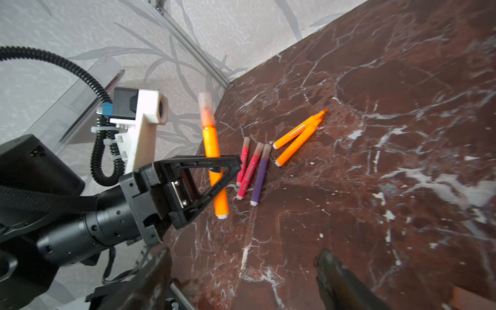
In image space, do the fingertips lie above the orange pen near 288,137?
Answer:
no
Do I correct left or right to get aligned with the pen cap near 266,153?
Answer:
right
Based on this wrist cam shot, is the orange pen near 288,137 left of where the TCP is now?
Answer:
no
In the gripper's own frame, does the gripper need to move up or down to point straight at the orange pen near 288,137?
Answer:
down
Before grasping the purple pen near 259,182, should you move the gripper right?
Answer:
yes
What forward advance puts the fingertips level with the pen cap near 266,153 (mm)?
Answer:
about 287 millimetres
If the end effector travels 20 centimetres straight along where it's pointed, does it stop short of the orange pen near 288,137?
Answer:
yes
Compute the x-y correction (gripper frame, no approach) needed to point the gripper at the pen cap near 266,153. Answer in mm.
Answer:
right: 59 millimetres, down: 81 millimetres
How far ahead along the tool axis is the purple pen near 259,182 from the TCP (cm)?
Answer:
about 23.7 centimetres
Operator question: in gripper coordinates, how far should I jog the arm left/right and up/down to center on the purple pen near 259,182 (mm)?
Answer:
right: 40 millimetres, down: 119 millimetres
